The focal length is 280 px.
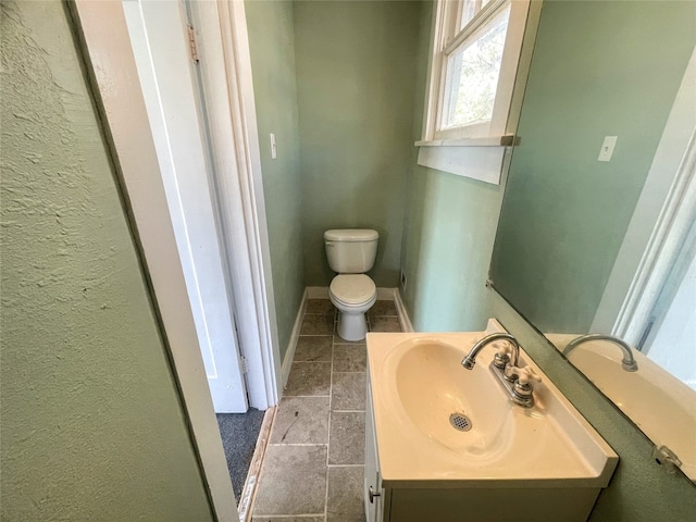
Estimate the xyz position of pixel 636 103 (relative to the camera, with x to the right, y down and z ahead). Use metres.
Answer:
(0.54, -0.29, 0.53)

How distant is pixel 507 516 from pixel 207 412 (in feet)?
2.29

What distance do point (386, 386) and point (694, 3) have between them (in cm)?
90

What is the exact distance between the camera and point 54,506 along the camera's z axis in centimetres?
33

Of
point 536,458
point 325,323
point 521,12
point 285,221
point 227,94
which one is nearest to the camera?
point 536,458

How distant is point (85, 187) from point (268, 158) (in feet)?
3.47

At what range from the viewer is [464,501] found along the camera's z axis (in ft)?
1.81

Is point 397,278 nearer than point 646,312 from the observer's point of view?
No

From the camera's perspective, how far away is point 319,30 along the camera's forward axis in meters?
1.97

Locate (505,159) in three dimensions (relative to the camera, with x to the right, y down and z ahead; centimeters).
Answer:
(47, -31, 86)

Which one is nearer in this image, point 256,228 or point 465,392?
point 465,392

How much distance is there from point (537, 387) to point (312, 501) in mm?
1035

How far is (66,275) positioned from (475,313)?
1101 millimetres

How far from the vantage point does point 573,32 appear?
25.9 inches

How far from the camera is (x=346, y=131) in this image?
7.18 feet

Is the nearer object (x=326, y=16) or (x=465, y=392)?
(x=465, y=392)

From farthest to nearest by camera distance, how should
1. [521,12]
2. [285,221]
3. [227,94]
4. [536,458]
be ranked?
1. [285,221]
2. [227,94]
3. [521,12]
4. [536,458]

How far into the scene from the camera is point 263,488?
1210 millimetres

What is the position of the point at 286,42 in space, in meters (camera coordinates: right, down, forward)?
(-0.38, -1.34, 1.74)

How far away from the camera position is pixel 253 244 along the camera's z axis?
1240 mm

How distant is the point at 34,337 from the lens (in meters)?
0.31

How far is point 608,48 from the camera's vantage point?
593 mm

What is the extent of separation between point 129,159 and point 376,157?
202 centimetres
